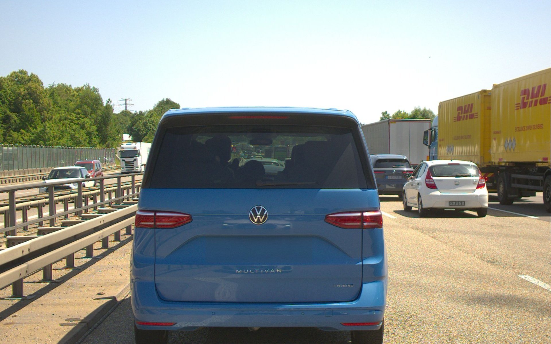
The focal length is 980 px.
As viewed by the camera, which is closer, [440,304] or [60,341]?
[60,341]

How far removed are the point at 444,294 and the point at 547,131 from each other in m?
18.3

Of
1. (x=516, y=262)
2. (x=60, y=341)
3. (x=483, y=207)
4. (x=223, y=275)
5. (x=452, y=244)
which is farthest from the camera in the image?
(x=483, y=207)

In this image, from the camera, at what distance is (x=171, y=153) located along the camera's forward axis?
6.94 metres

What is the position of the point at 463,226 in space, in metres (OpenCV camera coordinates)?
(4.25, 1.29, 22.00)

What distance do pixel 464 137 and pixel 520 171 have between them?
7088 mm

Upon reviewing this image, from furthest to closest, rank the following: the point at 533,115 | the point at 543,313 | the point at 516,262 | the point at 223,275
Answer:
the point at 533,115, the point at 516,262, the point at 543,313, the point at 223,275

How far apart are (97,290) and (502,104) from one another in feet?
82.0

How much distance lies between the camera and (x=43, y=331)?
8076 mm

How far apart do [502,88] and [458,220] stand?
10452mm

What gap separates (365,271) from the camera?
22.4 feet

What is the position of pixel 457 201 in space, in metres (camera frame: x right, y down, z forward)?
(4.65, 0.82, 24.94)

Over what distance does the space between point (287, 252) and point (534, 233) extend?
46.0 ft

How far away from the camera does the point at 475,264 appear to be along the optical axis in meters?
14.1

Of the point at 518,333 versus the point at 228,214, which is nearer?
the point at 228,214

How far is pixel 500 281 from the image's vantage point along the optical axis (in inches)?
475

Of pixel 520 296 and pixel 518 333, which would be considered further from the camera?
pixel 520 296

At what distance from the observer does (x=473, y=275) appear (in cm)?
1265

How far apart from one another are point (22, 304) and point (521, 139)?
23.8 metres

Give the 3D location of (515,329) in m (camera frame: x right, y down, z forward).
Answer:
(2.15, 1.43, 8.75)

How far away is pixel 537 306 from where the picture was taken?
33.2 feet

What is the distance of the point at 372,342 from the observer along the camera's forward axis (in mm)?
6788

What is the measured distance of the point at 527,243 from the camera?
688 inches
